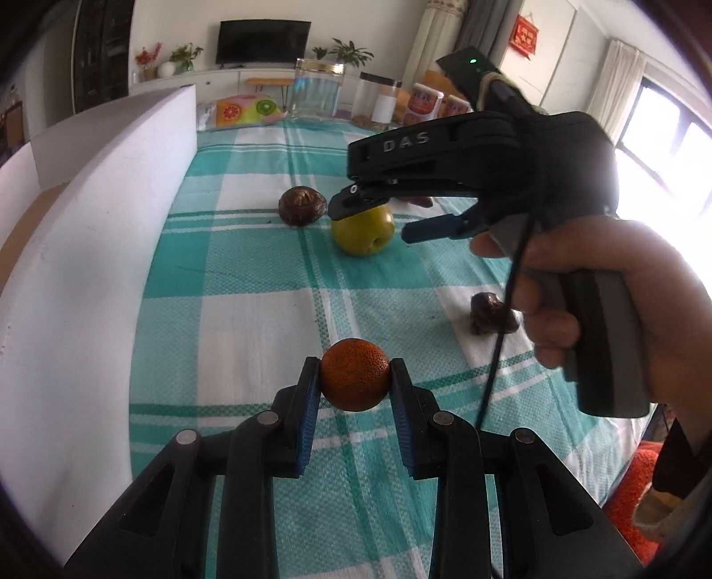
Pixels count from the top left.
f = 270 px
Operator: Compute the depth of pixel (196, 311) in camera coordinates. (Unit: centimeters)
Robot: 16cm
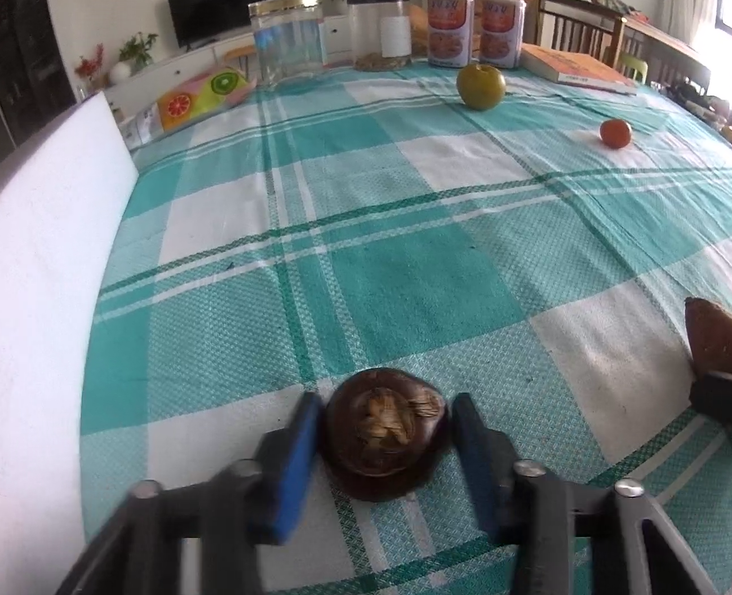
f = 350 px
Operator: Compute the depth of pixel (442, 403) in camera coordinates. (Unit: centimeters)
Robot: 11cm
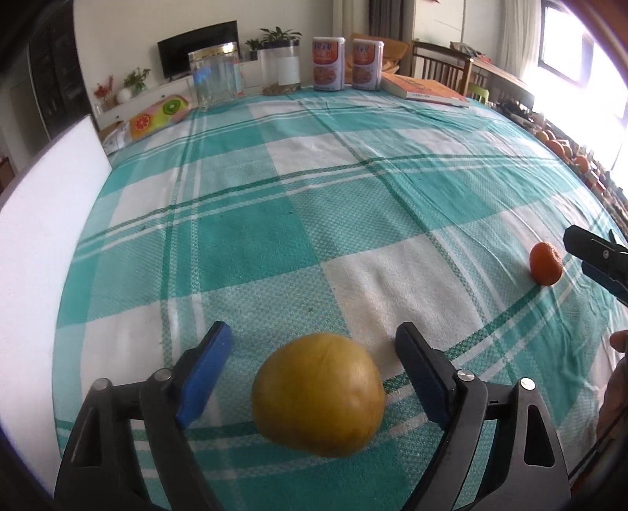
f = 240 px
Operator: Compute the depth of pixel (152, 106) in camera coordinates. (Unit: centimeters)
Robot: 31cm
